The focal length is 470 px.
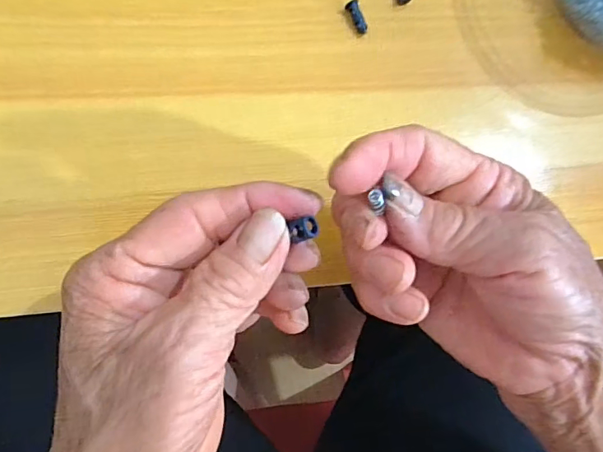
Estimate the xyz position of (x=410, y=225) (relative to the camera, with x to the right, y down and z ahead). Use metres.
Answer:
(0.038, 0.000, 0.164)

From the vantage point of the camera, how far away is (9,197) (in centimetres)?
22.4

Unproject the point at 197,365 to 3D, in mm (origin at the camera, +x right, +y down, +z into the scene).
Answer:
(-31, 43, 138)

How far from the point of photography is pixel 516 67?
27.3cm

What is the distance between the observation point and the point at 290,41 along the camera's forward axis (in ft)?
0.827

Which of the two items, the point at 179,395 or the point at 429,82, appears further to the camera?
the point at 429,82

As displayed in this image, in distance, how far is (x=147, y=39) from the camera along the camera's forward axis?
243 millimetres

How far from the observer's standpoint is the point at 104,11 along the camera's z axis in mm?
243

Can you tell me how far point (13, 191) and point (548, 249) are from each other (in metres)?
0.229

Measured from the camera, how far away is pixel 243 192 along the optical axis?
0.525 ft

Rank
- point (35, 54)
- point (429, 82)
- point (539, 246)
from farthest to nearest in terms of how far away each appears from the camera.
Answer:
point (429, 82) > point (35, 54) > point (539, 246)

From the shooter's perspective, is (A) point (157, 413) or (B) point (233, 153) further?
(B) point (233, 153)

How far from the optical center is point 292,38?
0.829ft

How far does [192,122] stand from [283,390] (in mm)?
570

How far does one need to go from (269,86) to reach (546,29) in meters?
0.164

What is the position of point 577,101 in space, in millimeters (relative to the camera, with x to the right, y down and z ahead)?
(159, -70, 276)

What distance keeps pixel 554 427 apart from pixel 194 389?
152mm

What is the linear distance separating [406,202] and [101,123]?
15.4 centimetres

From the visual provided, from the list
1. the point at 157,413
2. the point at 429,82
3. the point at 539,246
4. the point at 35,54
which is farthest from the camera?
the point at 429,82

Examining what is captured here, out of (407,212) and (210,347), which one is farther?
(407,212)

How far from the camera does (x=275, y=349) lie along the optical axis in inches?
28.48

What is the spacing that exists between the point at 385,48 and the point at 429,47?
0.086 ft

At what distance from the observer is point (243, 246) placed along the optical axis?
0.155 m
